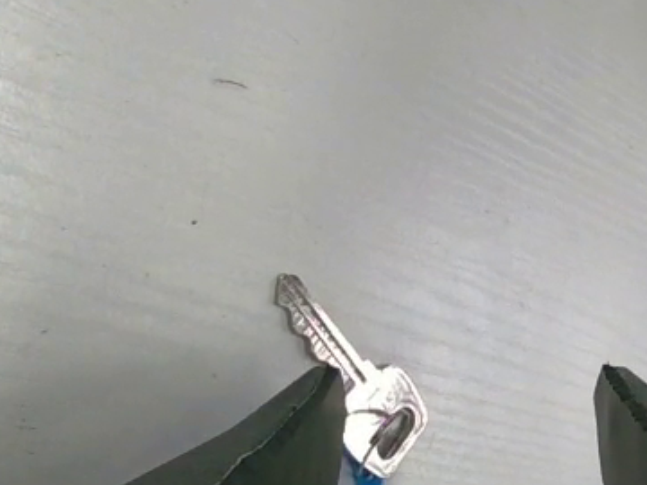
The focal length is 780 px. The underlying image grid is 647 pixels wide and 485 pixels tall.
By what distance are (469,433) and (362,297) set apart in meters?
0.049

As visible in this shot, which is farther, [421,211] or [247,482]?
[421,211]

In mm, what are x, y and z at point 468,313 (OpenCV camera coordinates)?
(37, 18, 197)

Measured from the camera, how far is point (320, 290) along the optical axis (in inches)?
6.89

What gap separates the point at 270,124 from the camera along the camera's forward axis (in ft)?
0.557

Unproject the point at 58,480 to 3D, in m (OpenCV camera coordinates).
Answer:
(-0.045, 0.042, 0.145)

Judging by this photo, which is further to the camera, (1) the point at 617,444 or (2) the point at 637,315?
(2) the point at 637,315

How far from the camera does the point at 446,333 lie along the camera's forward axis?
19.4 cm

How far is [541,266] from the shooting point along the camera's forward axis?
0.701ft

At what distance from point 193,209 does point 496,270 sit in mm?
84

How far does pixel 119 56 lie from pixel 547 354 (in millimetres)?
133

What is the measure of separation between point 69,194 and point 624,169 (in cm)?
16.4

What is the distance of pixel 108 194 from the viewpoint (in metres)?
0.152

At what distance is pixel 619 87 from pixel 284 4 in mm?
118

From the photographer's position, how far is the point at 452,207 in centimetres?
19.6

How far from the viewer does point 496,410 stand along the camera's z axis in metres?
0.202

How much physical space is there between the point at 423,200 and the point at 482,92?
3.6 centimetres

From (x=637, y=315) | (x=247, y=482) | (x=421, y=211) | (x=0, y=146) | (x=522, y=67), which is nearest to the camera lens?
(x=247, y=482)

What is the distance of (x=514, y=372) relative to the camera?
0.676ft

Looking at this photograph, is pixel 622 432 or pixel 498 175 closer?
pixel 622 432

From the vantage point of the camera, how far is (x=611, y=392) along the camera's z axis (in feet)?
0.399

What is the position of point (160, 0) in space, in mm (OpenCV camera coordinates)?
(-29, -45, 159)

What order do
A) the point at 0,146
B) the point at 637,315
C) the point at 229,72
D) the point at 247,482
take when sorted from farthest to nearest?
1. the point at 637,315
2. the point at 229,72
3. the point at 0,146
4. the point at 247,482
